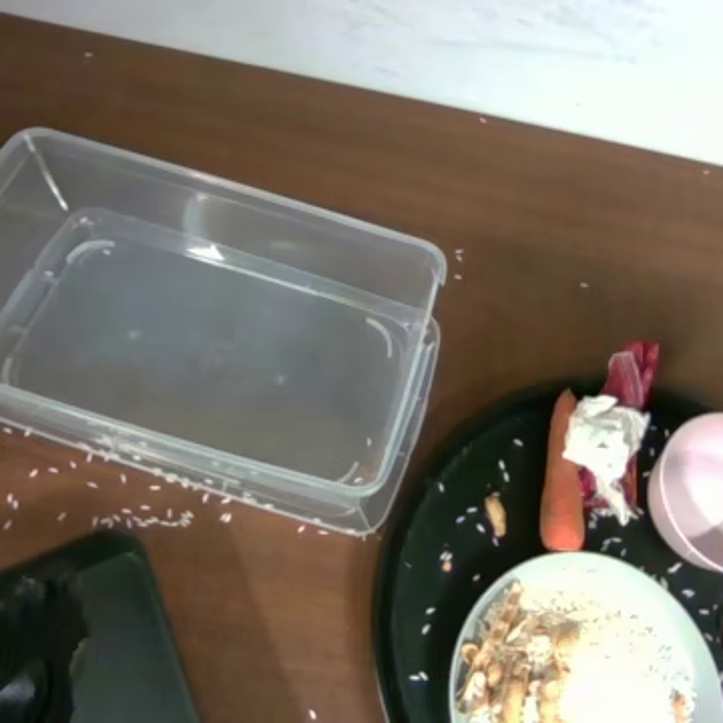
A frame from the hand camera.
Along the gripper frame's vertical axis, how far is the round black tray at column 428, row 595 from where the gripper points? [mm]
down: 271
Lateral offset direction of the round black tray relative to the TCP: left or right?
right
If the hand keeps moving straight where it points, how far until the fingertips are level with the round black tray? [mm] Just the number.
264
